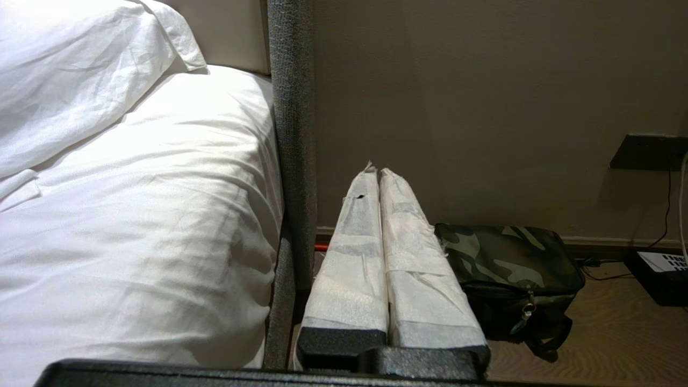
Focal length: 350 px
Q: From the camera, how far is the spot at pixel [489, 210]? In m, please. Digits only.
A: 0.97
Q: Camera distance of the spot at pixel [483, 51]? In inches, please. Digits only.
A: 28
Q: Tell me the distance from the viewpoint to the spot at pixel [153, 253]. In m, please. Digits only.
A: 0.27
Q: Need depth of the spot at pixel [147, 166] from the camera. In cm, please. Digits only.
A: 35
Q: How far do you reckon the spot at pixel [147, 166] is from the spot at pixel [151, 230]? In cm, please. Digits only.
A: 9
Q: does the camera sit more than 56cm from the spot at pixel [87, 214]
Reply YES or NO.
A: NO
